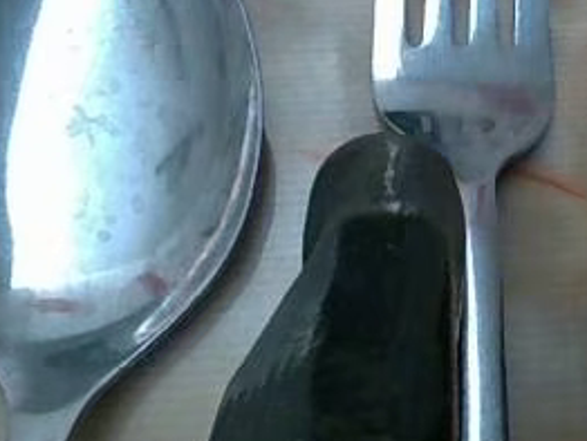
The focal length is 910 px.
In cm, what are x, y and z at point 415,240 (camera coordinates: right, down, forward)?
(1.1, 0.2, 8.1)

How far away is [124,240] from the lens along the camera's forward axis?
0.340 ft

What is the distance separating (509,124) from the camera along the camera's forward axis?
11.1 centimetres

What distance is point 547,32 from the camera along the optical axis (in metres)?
0.119

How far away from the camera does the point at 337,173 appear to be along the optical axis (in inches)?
4.20

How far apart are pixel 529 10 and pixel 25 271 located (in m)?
0.073

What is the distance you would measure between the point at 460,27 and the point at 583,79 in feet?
0.060

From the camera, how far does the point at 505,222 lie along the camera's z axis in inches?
4.27

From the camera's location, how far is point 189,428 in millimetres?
97

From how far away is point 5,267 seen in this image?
0.103m

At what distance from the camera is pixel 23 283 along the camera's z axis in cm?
10.2

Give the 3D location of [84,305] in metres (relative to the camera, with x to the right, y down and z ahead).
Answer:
(-0.022, 0.009, 0.100)

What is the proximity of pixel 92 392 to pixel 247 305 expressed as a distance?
19mm

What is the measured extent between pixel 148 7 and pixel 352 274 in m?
0.058

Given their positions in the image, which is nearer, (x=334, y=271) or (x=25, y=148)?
(x=334, y=271)

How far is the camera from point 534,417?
9.4 centimetres

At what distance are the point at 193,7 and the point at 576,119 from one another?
5.2cm

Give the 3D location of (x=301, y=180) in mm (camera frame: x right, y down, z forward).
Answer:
(1, -5, 112)

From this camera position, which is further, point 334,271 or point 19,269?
point 19,269
